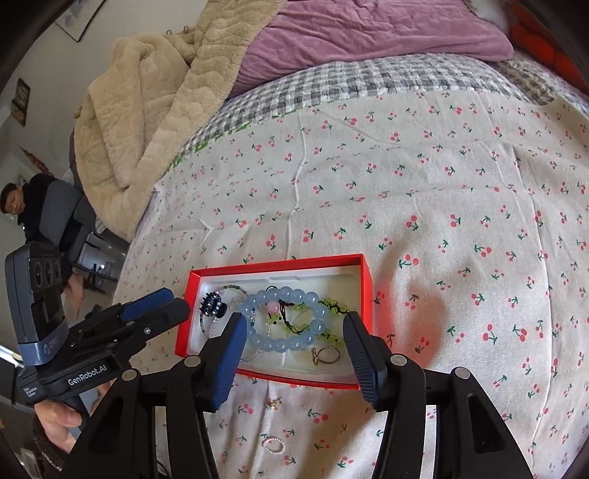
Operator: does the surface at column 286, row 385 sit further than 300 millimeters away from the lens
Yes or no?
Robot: no
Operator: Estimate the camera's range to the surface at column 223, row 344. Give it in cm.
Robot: approx. 8.7 centimeters
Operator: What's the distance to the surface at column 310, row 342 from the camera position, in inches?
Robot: approx. 6.3 inches
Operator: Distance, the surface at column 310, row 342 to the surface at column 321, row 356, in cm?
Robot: approx. 1.3 centimeters
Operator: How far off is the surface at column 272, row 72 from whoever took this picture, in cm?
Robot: approx. 41.3 centimeters
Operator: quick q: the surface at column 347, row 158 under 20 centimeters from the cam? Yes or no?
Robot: no
